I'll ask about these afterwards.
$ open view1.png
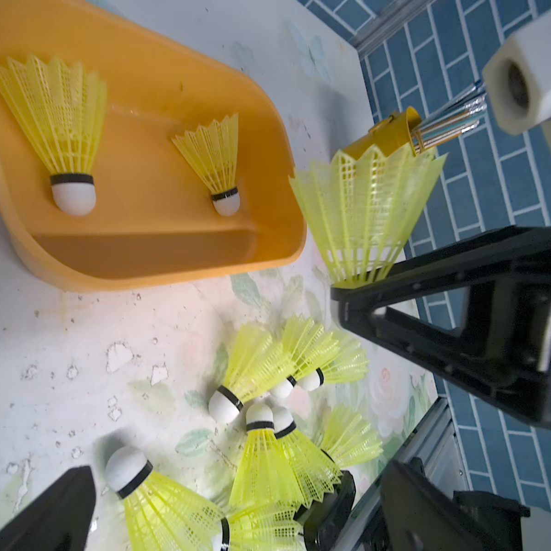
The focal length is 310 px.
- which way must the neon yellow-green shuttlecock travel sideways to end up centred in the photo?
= left
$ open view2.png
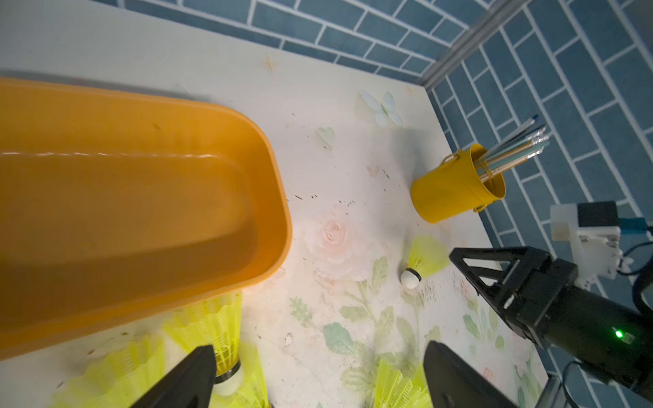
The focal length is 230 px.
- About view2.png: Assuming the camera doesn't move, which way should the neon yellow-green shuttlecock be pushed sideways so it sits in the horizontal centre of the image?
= right
